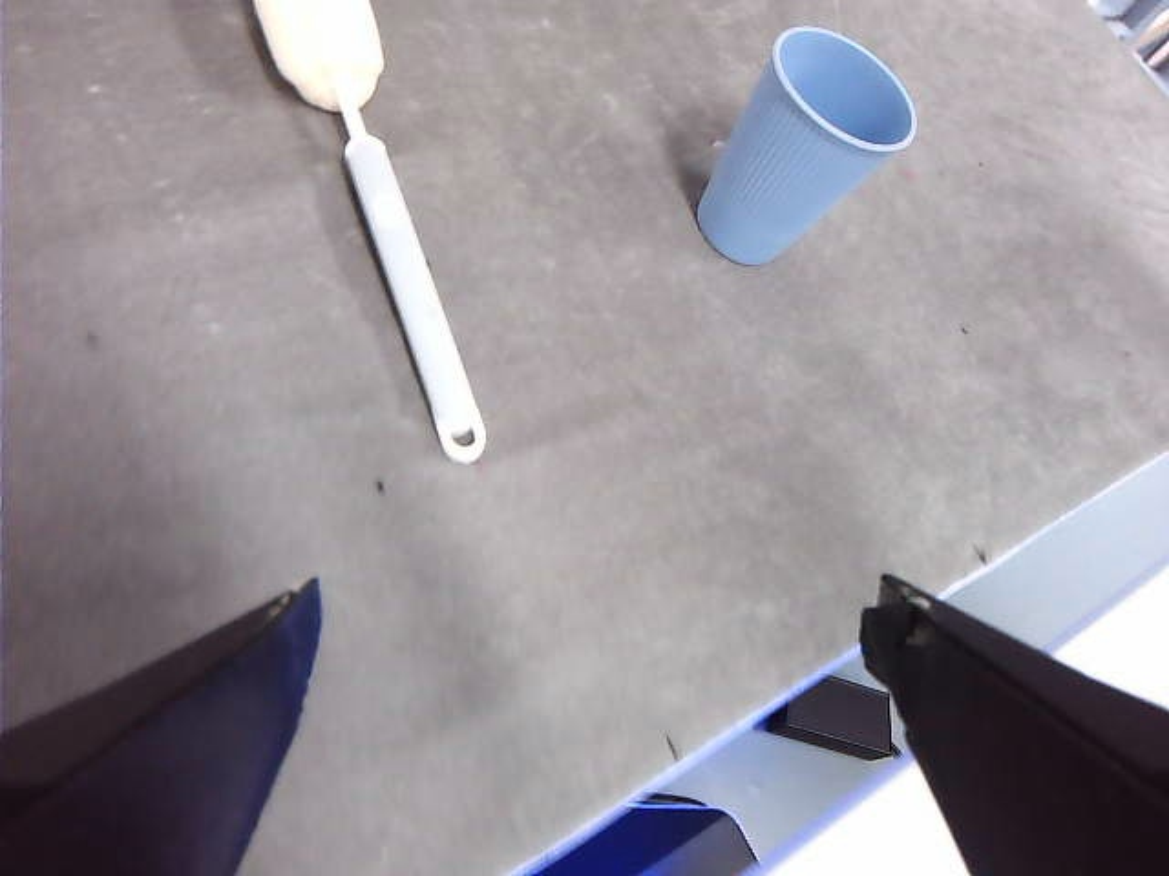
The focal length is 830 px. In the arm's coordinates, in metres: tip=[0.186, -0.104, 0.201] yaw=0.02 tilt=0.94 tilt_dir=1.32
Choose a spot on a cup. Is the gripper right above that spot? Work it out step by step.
Cup: at (846, 92)
Spot straight below the gripper: (406, 789)
Gap right in the picture ≈ 0.182 m
Gap up in the picture ≈ 0.347 m
Picture right, in the arm's axes = (cos(yaw), sin(yaw)) = (cos(0.02), sin(0.02)) = (1.000, 0.020)
Picture up, in the arm's axes = (-sin(yaw), cos(yaw)) = (-0.020, 1.000)
Move = gap right * picture right + gap up * picture up = 0.182 * (1.000, 0.020) + 0.347 * (-0.020, 1.000) = (0.175, 0.351) m
Goal = tip + move = (0.186, -0.104) + (0.175, 0.351) = (0.361, 0.247) m
Length of the move = sqrt(0.175^2 + 0.351^2) = 0.392 m
Lined up (within 0.02 m)? 0.392 >= 0.02, so no
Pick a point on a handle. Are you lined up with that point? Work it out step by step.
Handle: at (457, 415)
Spot straight below the gripper: (406, 789)
Gap right in the picture ≈ 0.002 m
Gap up in the picture ≈ 0.147 m
Picture right, in the arm's axes = (cos(yaw), sin(yaw)) = (cos(0.02), sin(0.02)) = (1.000, 0.020)
Picture up, in the arm's axes = (-sin(yaw), cos(yaw)) = (-0.020, 1.000)
Move = gap right * picture right + gap up * picture up = 0.002 * (1.000, 0.020) + 0.147 * (-0.020, 1.000) = (-0.001, 0.147) m
Goal = tip + move = (0.186, -0.104) + (-0.001, 0.147) = (0.185, 0.043) m
Length of the move = sqrt((-0.001)^2 + 0.147^2) = 0.147 m
Lined up (within 0.02 m)? 0.147 >= 0.02, so no
